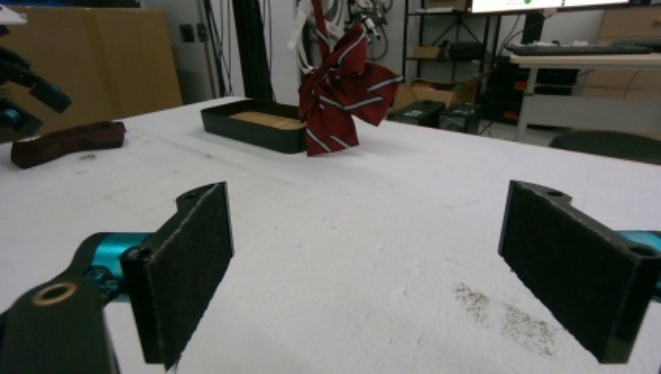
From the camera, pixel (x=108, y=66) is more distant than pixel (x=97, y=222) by 142.3 cm.
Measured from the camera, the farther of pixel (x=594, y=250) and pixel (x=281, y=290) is pixel (x=281, y=290).
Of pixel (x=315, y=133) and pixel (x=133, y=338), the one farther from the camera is pixel (x=315, y=133).
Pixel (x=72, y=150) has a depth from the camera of 44.0 cm.
